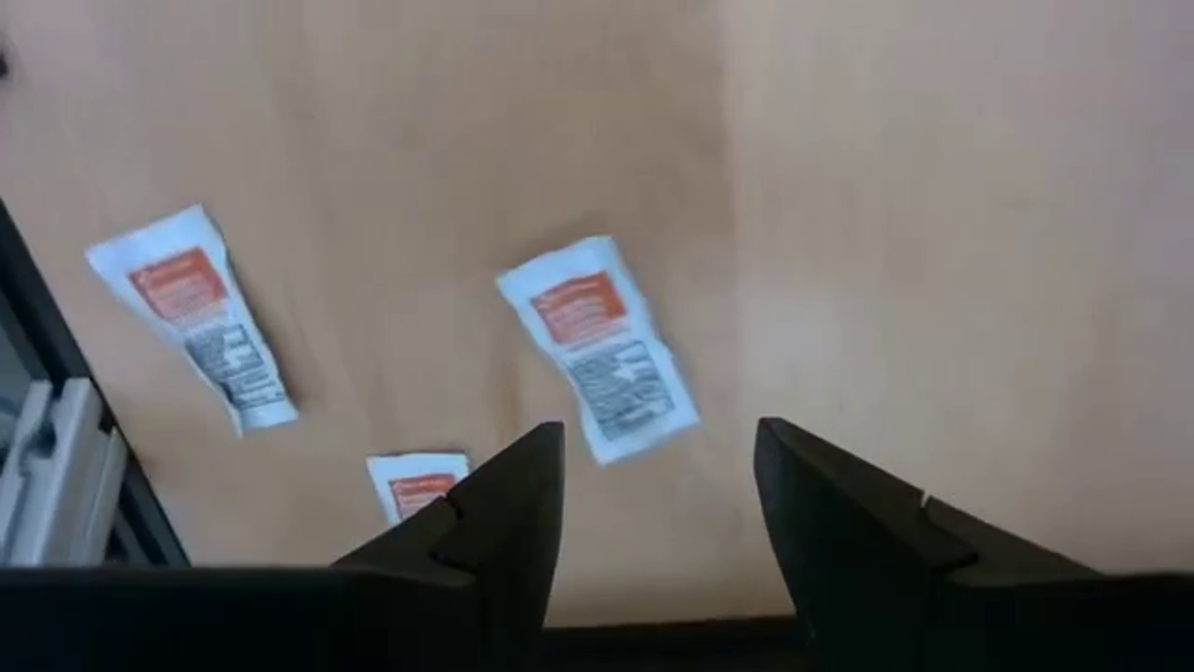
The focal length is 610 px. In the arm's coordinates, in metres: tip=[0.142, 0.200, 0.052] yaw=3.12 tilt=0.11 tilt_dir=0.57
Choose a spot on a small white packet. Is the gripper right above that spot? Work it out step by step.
Small white packet: at (569, 290)
Going straight down, the gripper lands at: (658, 325)
Offset right in the image ≈ -0.022 m
Offset up in the image ≈ 0.009 m
Image right, in the arm's axes = (cos(yaw), sin(yaw)) = (cos(3.12), sin(3.12)) = (-1.000, 0.022)
Image up, in the arm's axes = (-sin(yaw), cos(yaw)) = (-0.022, -1.000)
Move = offset right * image right + offset up * image up = -0.022 * (-1.000, 0.022) + 0.009 * (-0.022, -1.000) = (0.022, -0.009) m
Target = tip + move = (0.142, 0.200) + (0.022, -0.009) = (0.164, 0.191) m
Distance to move = sqrt(0.022^2 + (-0.009)^2) = 0.024 m
Lined up (within 0.02 m)? 0.024 >= 0.02, so no
